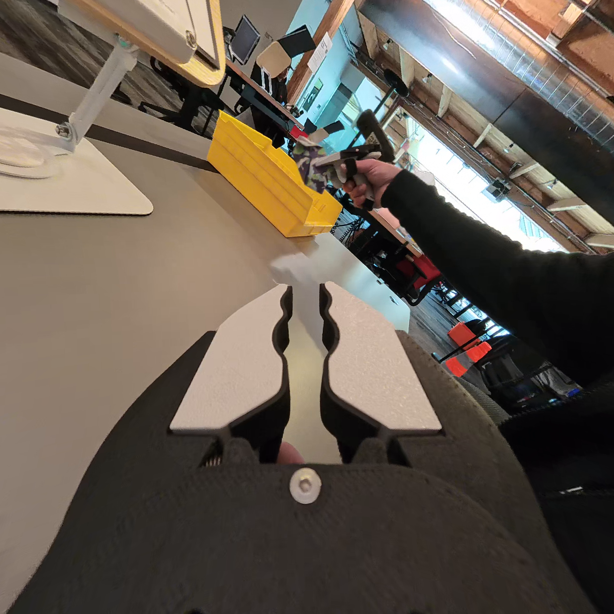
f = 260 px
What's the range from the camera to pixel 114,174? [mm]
approx. 325 millimetres
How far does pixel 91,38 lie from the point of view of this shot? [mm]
approx. 3156 millimetres
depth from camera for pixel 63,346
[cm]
approx. 16.8 centimetres
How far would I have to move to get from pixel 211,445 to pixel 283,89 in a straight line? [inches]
approx. 149.1 inches
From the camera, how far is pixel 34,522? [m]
approx. 0.115 metres
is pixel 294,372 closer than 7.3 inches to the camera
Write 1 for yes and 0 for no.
0
